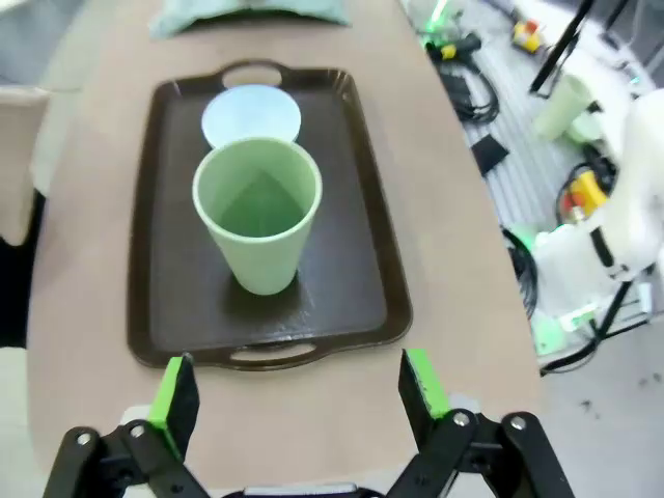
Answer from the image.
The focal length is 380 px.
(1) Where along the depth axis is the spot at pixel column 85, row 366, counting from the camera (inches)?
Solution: 13.0
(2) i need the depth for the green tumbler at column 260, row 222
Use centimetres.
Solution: 36.2
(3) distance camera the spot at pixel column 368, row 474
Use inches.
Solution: 12.9
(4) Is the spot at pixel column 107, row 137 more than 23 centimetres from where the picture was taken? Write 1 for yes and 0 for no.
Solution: 1
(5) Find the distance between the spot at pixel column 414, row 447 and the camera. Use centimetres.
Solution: 34.1
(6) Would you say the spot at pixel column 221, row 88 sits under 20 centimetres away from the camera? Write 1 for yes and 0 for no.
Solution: 0
